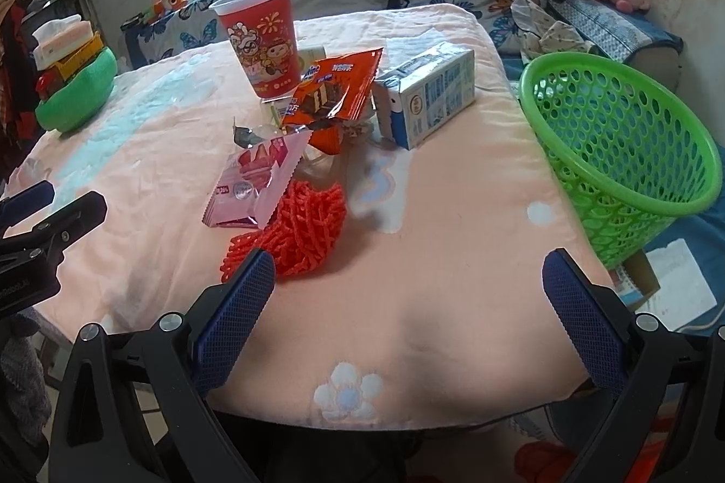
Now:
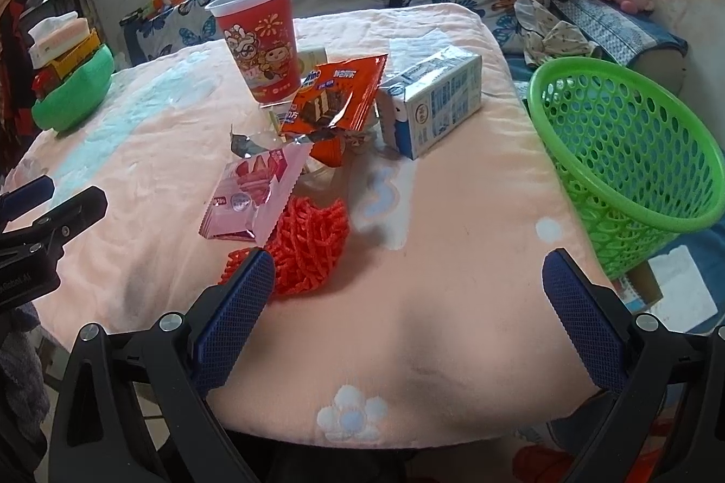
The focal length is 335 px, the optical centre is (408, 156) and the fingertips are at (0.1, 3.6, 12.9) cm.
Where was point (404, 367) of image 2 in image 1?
[399, 344]
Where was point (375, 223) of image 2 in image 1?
[372, 208]
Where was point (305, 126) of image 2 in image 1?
[305, 117]
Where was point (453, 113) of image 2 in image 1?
[447, 105]
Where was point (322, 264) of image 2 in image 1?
[320, 243]
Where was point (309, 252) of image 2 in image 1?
[308, 231]
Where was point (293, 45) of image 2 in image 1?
[293, 43]
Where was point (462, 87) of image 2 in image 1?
[455, 80]
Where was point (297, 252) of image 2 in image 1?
[296, 231]
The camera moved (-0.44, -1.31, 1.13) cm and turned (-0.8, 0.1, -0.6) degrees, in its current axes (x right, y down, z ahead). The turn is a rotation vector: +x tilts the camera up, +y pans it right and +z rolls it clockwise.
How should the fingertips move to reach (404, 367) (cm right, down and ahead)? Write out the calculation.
In image 1: (399, 344)
Lens distortion: too large to triangulate
Estimated depth ≈ 17.0 cm
Right of the camera ≈ -0.3 cm
Down from the camera ≈ 12.4 cm
Offset = (right, down, depth) - fingertips = (-0.3, 12.4, 17.0) - (0.1, 3.6, 12.9) = (-0.4, 8.8, 4.1) cm
If I closed now, would that point be between the fingertips? no
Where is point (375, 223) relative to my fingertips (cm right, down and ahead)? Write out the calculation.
In image 1: (372, 208)
Lens distortion: small
With the camera's turn undone = (372, 208) rotated by (0.8, -0.1, 0.6) degrees = (371, 203)
Disparity in y = 203 - 223 = -20 px
Pixels from centre = 203 - 156 = 47 px
Depth = (focal length · move down - pixels from centre · move ahead) / disparity = (335 · (-1.31) - 47 · 1.13) / (-20) = (-438.85 - 53.11) / (-20) = -491.96 / (-20) = 24.6 cm
Right of the camera = (x - centre x) · depth / focal length = (375 - 408) · 24.6 / 335 = -2.4 cm
Down from the camera = (y - centre y) · depth / focal length = (223 - 156) · 24.6 / 335 = 4.9 cm
Offset = (right, down, depth) - fingertips = (-2.4, 4.9, 24.6) - (0.1, 3.6, 12.9) = (-2.5, 1.3, 11.7) cm
If I closed now, would that point be between the fingertips? no
